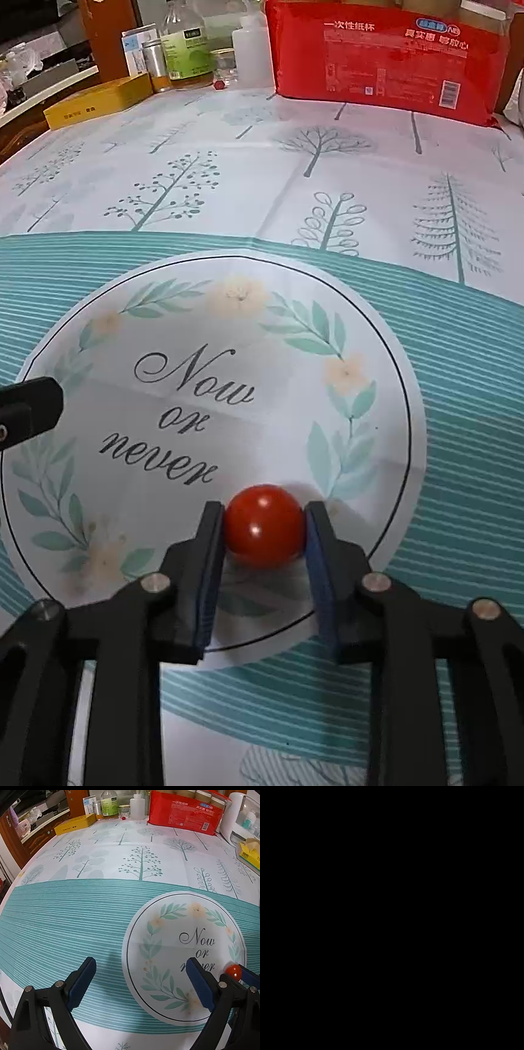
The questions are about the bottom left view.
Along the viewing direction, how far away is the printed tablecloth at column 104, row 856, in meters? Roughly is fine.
About 0.25 meters.
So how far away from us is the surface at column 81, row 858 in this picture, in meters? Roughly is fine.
About 0.26 meters.
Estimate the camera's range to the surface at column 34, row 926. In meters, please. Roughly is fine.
About 0.18 meters.
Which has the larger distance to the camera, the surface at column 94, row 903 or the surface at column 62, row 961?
The surface at column 94, row 903.
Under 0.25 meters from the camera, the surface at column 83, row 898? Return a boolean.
True
